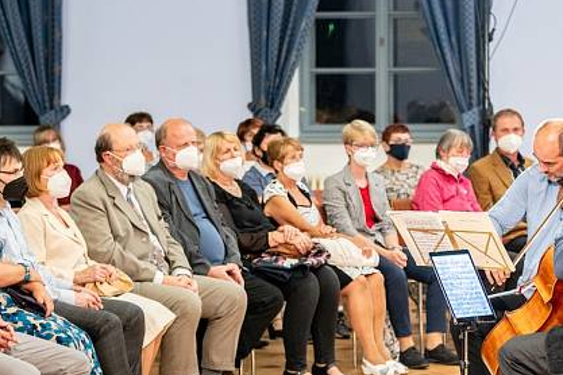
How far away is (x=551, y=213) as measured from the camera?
540 cm

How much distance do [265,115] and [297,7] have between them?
0.84 meters

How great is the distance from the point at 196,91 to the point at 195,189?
159 inches

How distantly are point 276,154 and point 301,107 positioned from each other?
12.7 ft

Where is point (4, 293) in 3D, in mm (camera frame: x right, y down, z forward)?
(-1029, 394, 5491)

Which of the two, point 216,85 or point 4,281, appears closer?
point 4,281

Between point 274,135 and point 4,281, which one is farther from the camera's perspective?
point 274,135

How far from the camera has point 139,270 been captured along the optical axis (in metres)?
6.57

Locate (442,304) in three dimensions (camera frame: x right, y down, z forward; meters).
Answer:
(0.89, 0.64, 8.15)

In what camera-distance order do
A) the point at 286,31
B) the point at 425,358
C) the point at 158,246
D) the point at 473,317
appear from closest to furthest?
the point at 473,317 → the point at 158,246 → the point at 425,358 → the point at 286,31

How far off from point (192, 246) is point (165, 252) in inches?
12.2

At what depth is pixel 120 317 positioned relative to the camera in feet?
19.8

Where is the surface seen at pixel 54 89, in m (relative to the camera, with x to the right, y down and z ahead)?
(-1.72, -0.74, 11.19)

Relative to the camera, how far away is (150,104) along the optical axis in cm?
1122

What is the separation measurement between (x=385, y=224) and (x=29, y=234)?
276 cm

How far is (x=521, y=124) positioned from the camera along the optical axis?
8.52 meters

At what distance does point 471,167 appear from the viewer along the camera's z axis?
8.74 m

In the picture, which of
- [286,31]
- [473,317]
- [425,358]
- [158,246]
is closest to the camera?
[473,317]

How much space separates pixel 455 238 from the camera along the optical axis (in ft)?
19.0

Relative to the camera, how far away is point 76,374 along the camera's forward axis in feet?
17.5

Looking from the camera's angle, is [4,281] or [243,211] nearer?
[4,281]

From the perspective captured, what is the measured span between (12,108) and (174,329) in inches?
220

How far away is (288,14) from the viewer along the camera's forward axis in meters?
11.1
